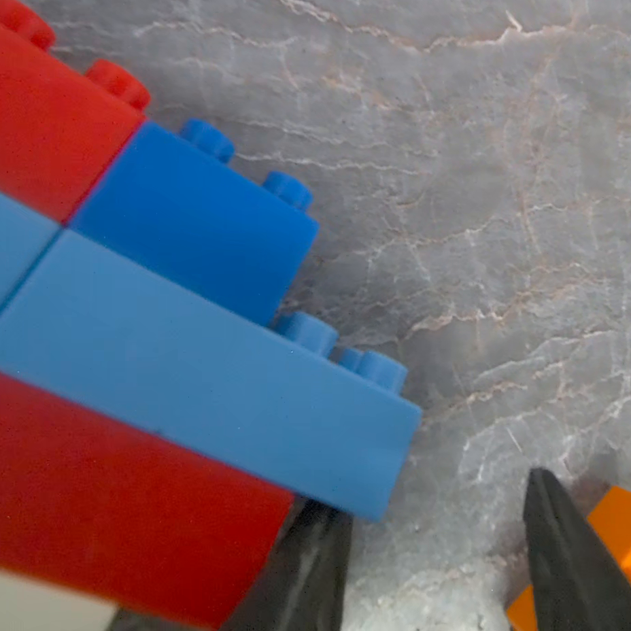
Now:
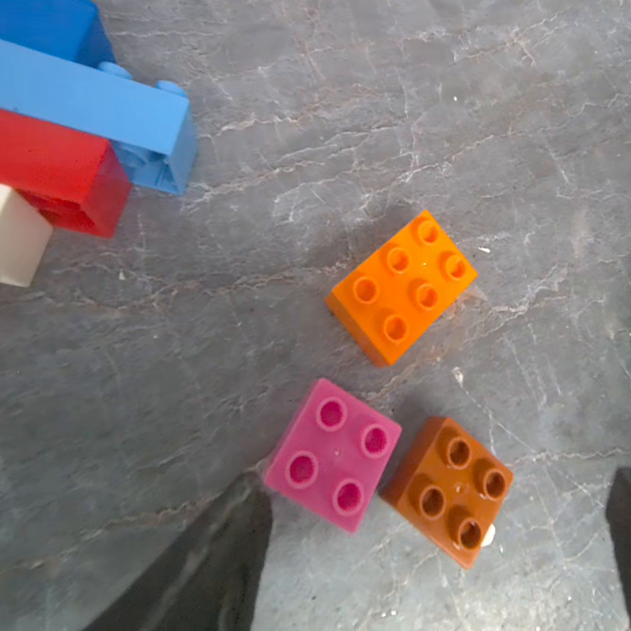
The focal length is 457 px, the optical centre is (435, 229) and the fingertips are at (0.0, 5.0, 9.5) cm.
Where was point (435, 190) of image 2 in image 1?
out of view
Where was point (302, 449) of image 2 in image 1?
out of view
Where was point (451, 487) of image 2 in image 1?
out of view
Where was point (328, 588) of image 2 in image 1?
out of view
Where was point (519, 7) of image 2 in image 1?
out of view
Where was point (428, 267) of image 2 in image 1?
out of view
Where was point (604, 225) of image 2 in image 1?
out of view
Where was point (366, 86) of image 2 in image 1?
[585, 267]
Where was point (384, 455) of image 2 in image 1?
out of view
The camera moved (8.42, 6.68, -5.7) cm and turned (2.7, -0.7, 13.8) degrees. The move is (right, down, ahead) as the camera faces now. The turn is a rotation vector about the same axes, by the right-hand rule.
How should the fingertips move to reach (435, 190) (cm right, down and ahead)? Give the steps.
Same point in image 1: out of view, so can't triangulate
Depth ≈ 20.4 cm
Right of the camera = (x − centre x) × depth ÷ focal length = (435 − 435) × 20.4 ÷ 457 = 0.0 cm
Down from the camera = (y − centre y) × depth ÷ focal length = (190 − 229) × 20.4 ÷ 457 = -1.7 cm
Offset = (right, down, depth) − fingertips = (0.0, -1.7, 20.4) − (0.0, 5.0, 9.5) = (0.0, -6.7, 10.9) cm
Between the fingers? no
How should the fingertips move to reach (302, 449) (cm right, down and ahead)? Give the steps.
Same point in image 1: out of view, so can't triangulate
Depth ≈ 13.9 cm
Right of the camera ≈ -4.1 cm
Down from the camera ≈ 6.2 cm
Offset = (right, down, depth) − fingertips = (-4.1, 6.2, 13.9) − (0.0, 5.0, 9.5) = (-4.1, 1.2, 4.4) cm
Between the fingers? no
